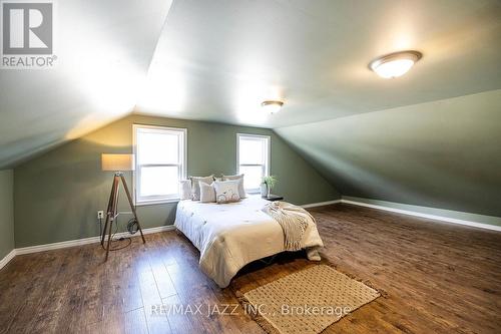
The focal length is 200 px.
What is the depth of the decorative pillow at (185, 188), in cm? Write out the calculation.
Edges: (185, 179), (186, 199)
Physical size ≈ 39.0 cm
Apparent size = √((186 − 185)² + (199 − 179)²) = 20 px
Distance = focal length × physical size / apparent size = 200 × 39.0 / 20 = 390.0 cm
